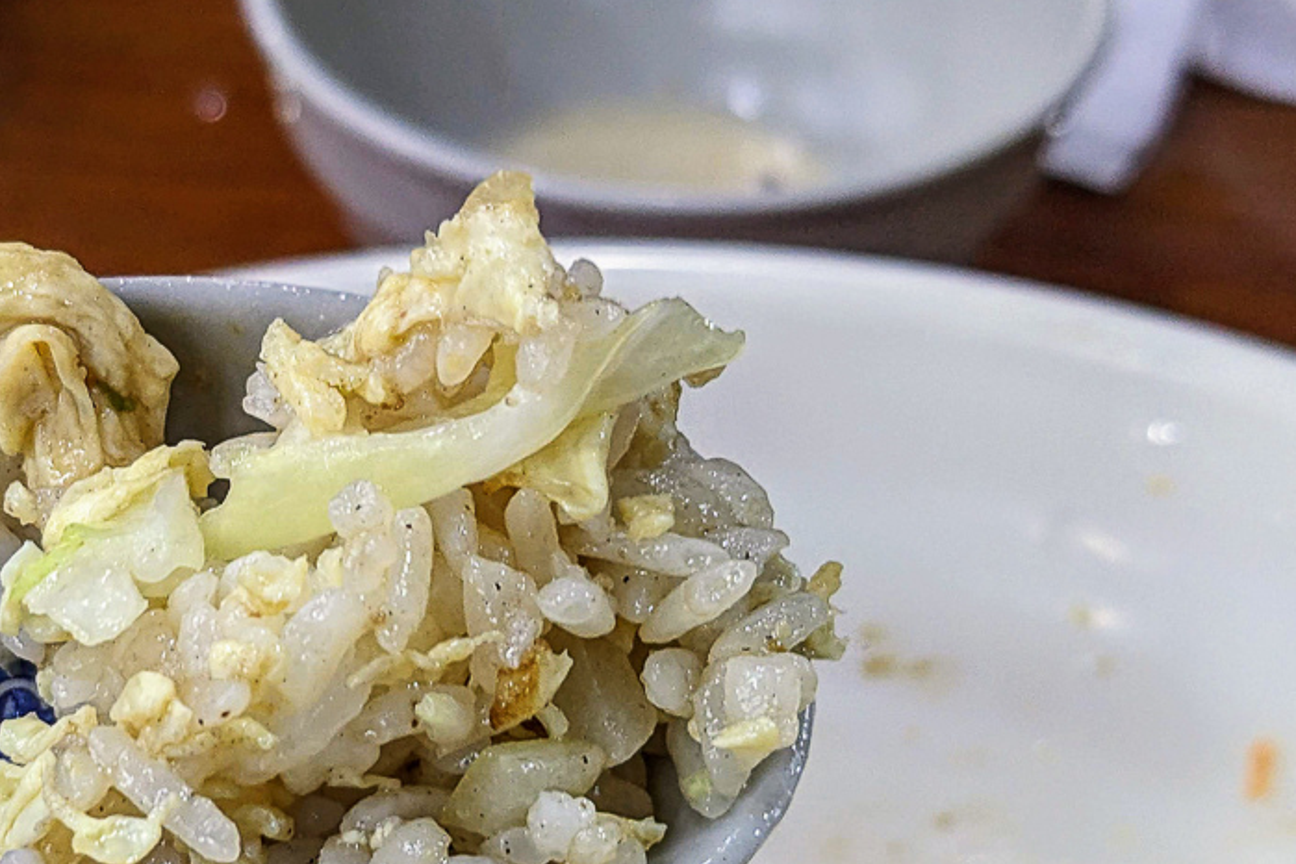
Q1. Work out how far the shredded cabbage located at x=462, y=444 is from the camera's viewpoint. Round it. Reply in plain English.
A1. Close to 11 centimetres.

